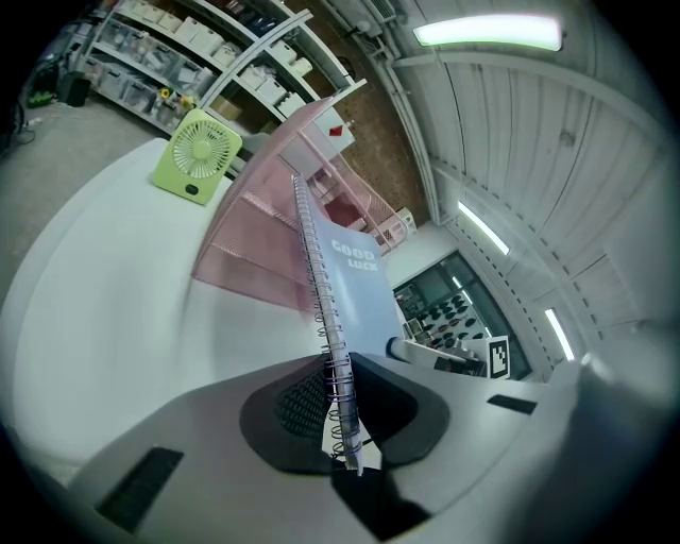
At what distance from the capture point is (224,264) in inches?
7.82

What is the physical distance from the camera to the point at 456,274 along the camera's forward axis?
11.631 feet

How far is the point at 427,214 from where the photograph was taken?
152.74 inches

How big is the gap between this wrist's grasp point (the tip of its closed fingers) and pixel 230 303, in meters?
0.218

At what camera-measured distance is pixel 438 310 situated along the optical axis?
3564mm

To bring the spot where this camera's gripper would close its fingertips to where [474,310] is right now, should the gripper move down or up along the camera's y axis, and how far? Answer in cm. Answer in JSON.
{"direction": "down", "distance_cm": 81.6}

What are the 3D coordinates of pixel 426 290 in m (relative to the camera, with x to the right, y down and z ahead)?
(2.301, 0.426, 3.852)

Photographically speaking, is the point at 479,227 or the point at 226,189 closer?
the point at 226,189

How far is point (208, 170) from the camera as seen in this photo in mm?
237

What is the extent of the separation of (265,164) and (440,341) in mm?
4427

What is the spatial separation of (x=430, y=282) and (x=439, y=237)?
121.7cm

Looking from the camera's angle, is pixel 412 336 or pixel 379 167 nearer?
pixel 379 167

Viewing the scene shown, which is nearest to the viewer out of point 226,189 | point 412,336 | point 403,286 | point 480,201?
point 226,189

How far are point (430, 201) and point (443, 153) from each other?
3.943ft

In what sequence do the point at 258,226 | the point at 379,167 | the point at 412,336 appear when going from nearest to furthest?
the point at 258,226
the point at 379,167
the point at 412,336

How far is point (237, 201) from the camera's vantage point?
140 mm

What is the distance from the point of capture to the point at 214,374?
153mm

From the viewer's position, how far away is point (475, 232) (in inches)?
112.50

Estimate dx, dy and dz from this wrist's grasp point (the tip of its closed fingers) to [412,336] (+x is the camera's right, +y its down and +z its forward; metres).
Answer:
(1.694, 1.358, 3.219)

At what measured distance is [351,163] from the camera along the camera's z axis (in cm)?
243.1

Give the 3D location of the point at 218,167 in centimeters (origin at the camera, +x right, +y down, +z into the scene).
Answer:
(-24.3, -21.9, 24.8)

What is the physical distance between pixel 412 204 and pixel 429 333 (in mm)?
3165

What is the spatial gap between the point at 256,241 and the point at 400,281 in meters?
4.301

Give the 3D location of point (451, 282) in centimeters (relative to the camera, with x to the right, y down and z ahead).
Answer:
(286.0, 20.0, 357.7)

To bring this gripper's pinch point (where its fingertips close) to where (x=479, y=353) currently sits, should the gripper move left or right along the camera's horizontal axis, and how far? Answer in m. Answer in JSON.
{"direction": "right", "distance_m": 0.188}

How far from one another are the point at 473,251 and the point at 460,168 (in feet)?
6.985

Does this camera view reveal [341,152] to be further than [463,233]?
No
